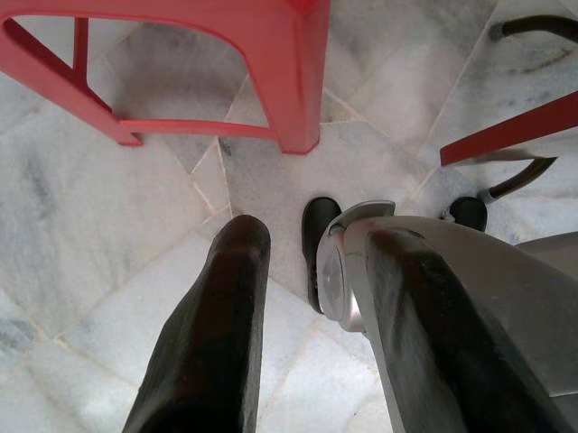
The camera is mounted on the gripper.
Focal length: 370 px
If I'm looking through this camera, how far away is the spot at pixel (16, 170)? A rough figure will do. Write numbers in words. twenty-four inches
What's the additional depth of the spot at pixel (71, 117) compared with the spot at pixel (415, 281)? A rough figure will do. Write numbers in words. twenty-one inches
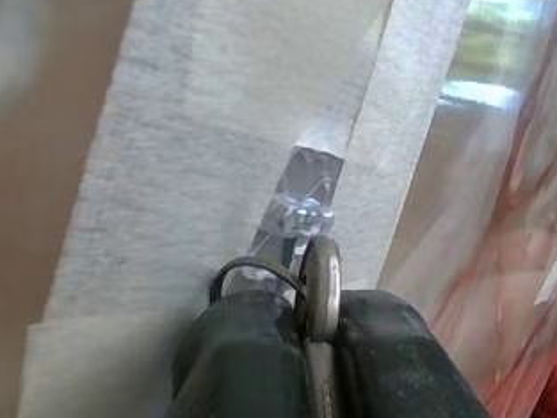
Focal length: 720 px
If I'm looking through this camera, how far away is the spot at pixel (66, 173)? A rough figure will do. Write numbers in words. three inches
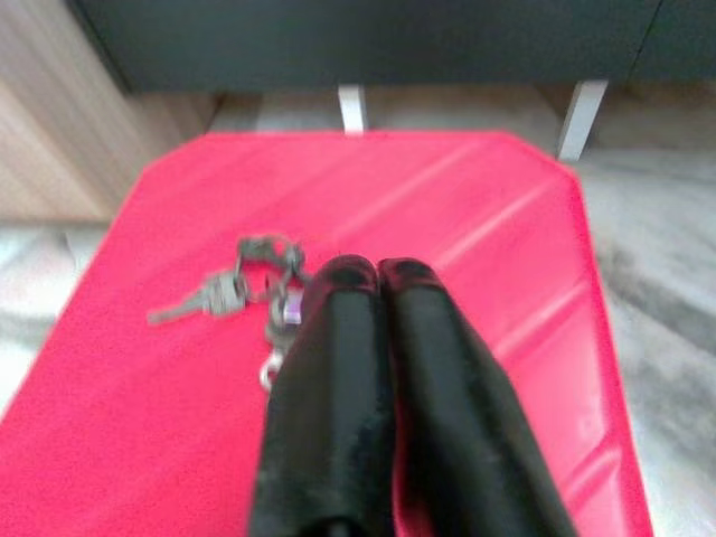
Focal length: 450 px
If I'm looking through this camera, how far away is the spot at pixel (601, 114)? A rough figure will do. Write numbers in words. thirty-five inches
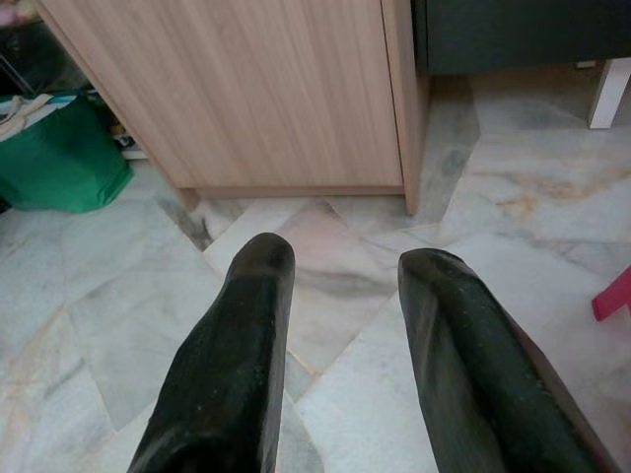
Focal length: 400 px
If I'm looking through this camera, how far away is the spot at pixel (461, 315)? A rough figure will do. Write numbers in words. three inches
